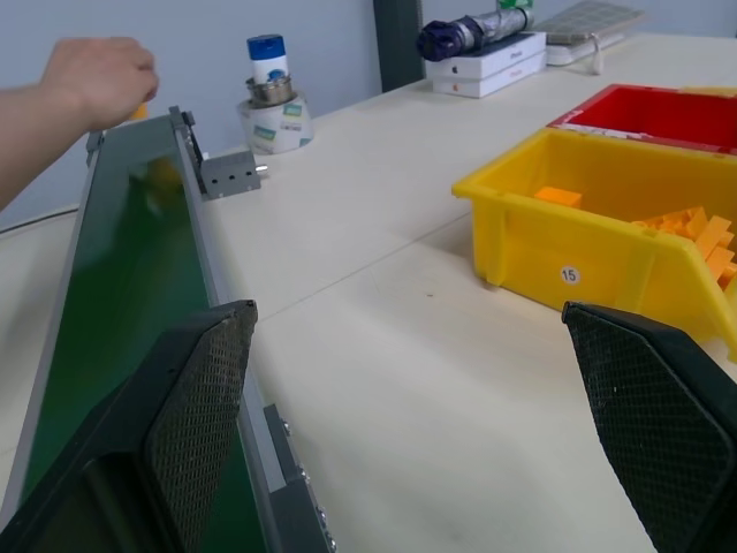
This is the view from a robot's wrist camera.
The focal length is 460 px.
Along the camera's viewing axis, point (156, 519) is 60 millimetres out.
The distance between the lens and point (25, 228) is 515 millimetres.
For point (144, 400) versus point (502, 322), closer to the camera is point (144, 400).
